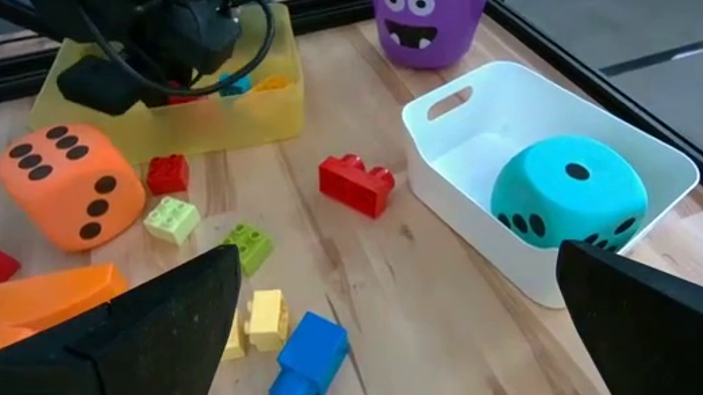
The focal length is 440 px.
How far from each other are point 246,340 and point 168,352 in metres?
0.263

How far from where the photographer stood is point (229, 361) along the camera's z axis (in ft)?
1.033

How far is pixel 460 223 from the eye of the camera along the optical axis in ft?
1.165

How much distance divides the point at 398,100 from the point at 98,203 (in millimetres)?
318

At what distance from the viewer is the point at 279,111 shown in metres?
0.439

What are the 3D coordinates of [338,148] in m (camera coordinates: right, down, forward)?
(-0.013, -0.051, 0.457)

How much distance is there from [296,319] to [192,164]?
0.690 ft

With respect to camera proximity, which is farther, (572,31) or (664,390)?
(572,31)

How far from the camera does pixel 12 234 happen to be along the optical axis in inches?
15.89

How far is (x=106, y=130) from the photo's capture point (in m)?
0.410

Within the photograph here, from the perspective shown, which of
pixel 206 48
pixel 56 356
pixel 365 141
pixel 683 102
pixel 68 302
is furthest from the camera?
pixel 683 102

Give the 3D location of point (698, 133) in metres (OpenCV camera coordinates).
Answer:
(1.400, -0.259, 1.699)

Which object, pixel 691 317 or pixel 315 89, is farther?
pixel 315 89

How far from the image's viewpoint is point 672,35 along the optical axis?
7.155 feet

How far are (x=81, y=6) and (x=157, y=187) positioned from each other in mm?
170

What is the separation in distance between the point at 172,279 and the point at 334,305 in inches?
10.38

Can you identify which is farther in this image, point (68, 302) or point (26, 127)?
point (26, 127)

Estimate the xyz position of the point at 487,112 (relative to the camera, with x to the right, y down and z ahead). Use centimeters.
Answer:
(13.5, -8.4, 43.1)

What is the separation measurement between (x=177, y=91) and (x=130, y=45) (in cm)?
4.8

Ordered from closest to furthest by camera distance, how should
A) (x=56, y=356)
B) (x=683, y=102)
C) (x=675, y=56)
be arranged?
(x=56, y=356)
(x=683, y=102)
(x=675, y=56)

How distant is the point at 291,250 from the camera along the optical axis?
37.5 centimetres

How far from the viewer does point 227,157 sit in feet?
1.497

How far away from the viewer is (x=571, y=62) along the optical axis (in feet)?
1.690
